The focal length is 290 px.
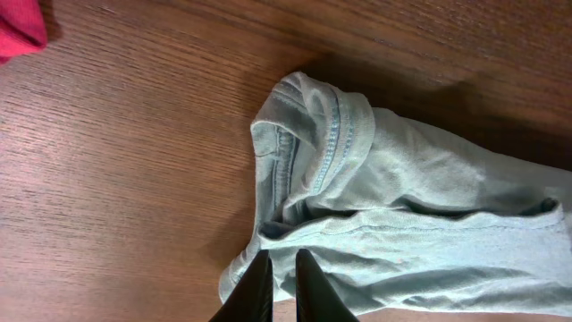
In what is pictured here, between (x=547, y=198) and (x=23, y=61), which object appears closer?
(x=23, y=61)

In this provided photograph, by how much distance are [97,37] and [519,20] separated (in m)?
0.187

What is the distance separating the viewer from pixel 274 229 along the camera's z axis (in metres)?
0.158

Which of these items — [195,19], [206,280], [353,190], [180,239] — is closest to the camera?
[195,19]

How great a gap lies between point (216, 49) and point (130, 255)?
0.150m

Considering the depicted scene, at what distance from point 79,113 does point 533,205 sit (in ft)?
0.779

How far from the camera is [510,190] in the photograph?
148 millimetres

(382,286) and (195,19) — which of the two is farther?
(382,286)

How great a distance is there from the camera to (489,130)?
0.164m

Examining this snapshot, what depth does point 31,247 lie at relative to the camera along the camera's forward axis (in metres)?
0.181

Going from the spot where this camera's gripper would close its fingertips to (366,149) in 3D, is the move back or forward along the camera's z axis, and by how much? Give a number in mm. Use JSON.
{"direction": "forward", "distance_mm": 26}

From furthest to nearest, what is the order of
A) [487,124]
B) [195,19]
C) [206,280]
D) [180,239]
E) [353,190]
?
[206,280]
[180,239]
[487,124]
[353,190]
[195,19]

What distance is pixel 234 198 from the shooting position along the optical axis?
0.572 feet

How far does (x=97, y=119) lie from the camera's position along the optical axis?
5.48 inches

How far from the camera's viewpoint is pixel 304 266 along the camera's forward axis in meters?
0.079

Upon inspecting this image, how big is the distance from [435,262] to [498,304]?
98 millimetres

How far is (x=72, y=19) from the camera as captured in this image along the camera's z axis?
0.116m

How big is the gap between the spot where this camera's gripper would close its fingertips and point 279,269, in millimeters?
91

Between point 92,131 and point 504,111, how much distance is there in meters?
0.217

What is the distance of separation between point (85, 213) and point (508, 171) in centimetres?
23.3

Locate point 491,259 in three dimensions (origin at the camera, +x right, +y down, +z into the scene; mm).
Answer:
(139, 67, 195)

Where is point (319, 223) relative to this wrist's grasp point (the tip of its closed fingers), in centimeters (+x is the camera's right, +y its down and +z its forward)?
(1.8, -0.1, 5.7)

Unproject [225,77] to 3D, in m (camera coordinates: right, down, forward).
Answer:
(-0.028, -0.039, 0.134)

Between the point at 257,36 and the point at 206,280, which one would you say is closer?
the point at 257,36

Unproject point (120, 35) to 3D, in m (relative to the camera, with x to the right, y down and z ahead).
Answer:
(-0.070, -0.053, 0.120)

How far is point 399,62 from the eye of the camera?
0.137 m

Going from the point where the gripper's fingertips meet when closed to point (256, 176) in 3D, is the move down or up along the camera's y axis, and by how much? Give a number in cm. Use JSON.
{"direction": "up", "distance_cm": 2.6}
